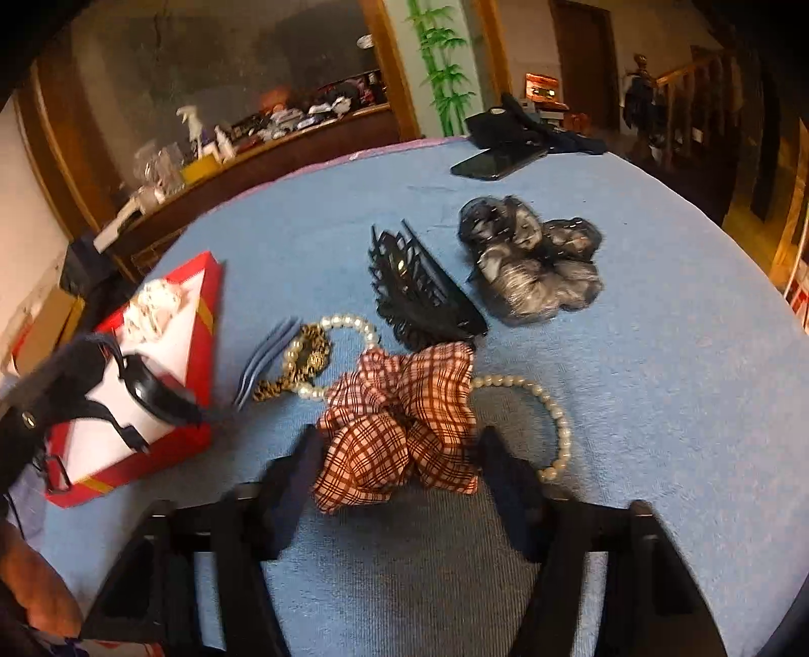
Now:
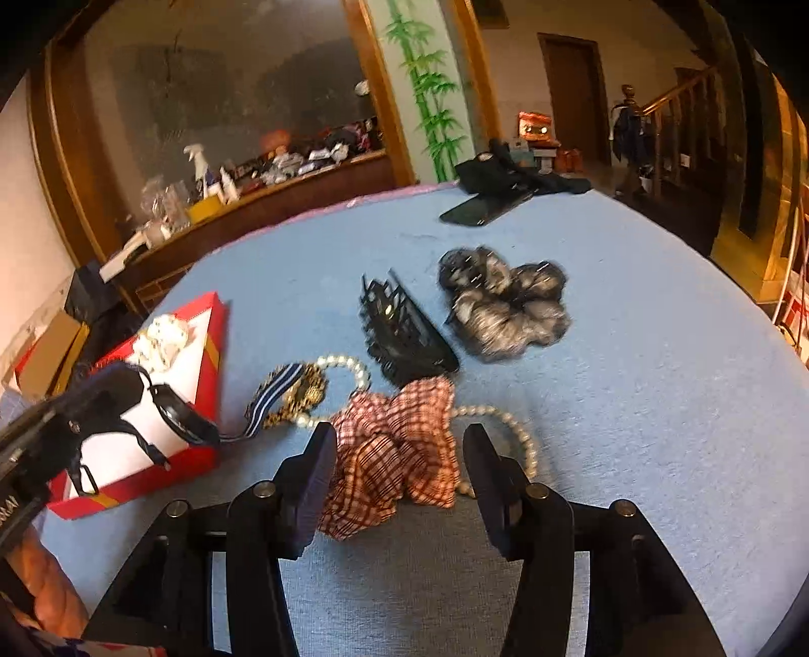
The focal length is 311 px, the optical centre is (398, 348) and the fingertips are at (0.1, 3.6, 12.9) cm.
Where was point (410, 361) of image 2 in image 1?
[427, 322]
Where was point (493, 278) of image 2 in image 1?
[523, 231]
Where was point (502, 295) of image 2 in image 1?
[532, 252]
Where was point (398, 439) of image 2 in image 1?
[409, 417]
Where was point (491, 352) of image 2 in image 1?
[520, 314]
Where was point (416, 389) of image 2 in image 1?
[431, 357]
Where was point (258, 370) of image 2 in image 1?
[257, 333]
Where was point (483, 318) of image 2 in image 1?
[512, 276]
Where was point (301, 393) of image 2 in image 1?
[302, 359]
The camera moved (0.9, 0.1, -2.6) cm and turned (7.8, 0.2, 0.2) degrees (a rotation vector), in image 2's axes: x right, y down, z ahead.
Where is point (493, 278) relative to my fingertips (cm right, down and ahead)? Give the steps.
Match in image 1: (523, 231)
Lens distortion: too large to triangulate
Depth by eye ~ 19.3 cm
Right of the camera ~ 6.2 cm
Down from the camera ~ -4.6 cm
Offset = (right, down, depth) - fingertips = (6.2, -4.6, 19.3) - (0.1, 3.6, 12.9) = (6.1, -8.2, 6.4) cm
If I closed now, would that point be between the fingertips? no
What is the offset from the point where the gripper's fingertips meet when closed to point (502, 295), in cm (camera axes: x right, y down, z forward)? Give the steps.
Match in image 1: (532, 252)
Lens distortion: too large to triangulate
Depth by eye ~ 19.3 cm
Right of the camera ~ 6.7 cm
Down from the camera ~ -3.5 cm
Offset = (right, down, depth) - fingertips = (6.7, -3.5, 19.3) - (0.1, 3.6, 12.9) = (6.6, -7.1, 6.4) cm
If I closed now, would that point be between the fingertips? no
